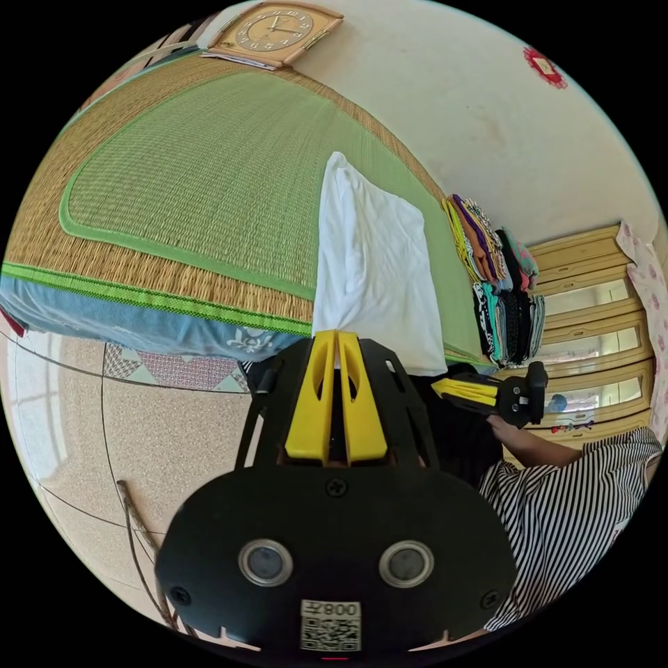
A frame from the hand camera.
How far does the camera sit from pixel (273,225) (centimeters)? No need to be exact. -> 25 cm or so.
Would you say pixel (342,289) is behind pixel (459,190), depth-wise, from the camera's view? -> no
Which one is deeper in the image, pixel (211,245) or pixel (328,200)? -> It's pixel (328,200).
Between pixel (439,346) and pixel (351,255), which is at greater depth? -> Pixel (439,346) is further away.
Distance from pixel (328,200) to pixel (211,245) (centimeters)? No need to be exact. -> That's roughly 23 cm.
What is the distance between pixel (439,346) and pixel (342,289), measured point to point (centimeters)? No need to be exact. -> Around 28 cm.
